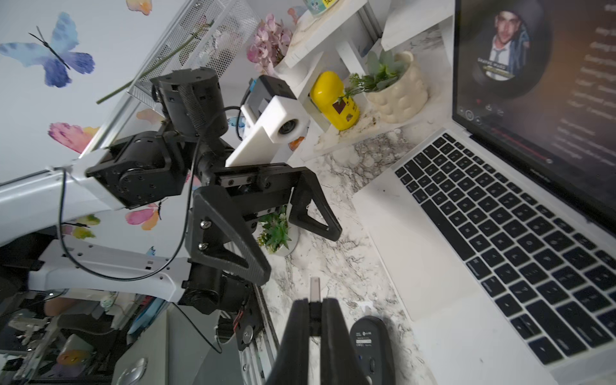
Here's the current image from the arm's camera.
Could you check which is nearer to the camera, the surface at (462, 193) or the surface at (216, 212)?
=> surface at (216, 212)
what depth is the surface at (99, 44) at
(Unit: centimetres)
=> 46.7
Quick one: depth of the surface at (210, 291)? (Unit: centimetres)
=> 42.0
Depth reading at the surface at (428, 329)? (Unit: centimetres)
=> 25.7
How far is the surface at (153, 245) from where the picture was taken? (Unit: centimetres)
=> 66.9
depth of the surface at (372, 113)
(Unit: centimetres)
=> 49.3
